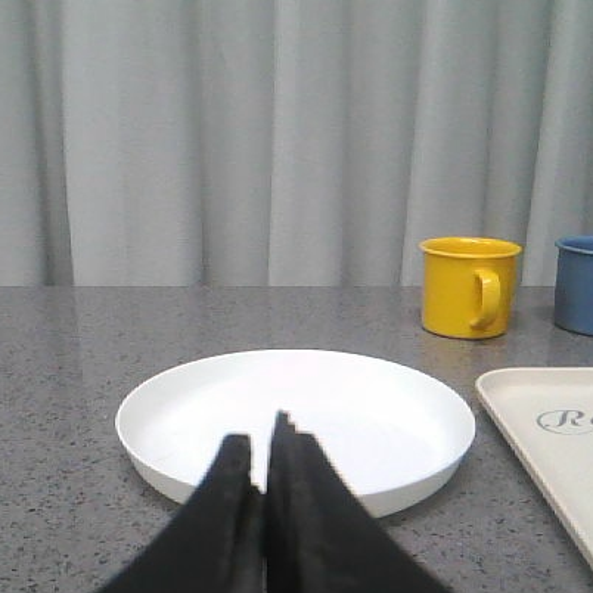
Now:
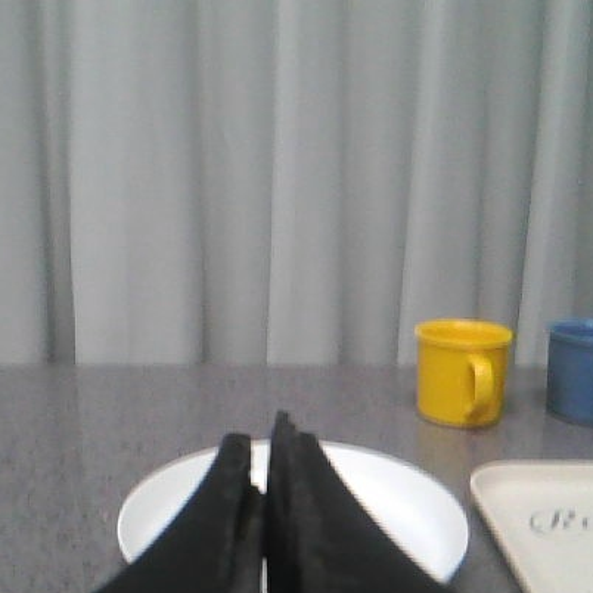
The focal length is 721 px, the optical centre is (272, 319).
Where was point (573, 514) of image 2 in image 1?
[581, 414]
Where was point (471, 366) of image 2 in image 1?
[478, 278]
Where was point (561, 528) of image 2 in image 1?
[569, 427]
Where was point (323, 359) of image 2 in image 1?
[325, 280]
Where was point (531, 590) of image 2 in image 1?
[540, 477]
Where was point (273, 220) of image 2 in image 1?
[274, 134]
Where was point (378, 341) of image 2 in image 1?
[381, 262]
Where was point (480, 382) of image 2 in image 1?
[487, 293]
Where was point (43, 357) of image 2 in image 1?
[40, 281]
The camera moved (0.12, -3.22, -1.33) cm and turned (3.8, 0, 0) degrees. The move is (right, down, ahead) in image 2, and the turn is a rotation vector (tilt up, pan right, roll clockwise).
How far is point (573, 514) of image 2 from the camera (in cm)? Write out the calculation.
Match in image 1: (581, 414)
Lens distortion: small
With the camera's turn undone = (581, 414) rotated by (-3.8, 0, 0) degrees = (584, 463)
Disparity in y = 463 - 514 = -51 px
Pixels from centre = 463 - 319 = 144 px
Depth = (focal length * move down - pixels from centre * move ahead) / disparity = (721 * (-3.22) - 144 * (-1.33)) / (-51) = (-2321.62 - (-191.52)) / (-51) = -2130.1 / (-51) = 41.8 cm
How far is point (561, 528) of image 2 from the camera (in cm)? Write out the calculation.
Match in image 1: (569, 427)
Lens distortion: small
With the camera's turn undone = (569, 427) rotated by (-3.8, 0, 0) degrees = (573, 476)
Disparity in y = 476 - 528 = -52 px
Pixels from centre = 476 - 319 = 157 px
Depth = (focal length * move down - pixels from centre * move ahead) / disparity = (721 * (-3.22) - 157 * (-1.33)) / (-52) = (-2321.62 - (-208.81)) / (-52) = -2112.81 / (-52) = 40.6 cm
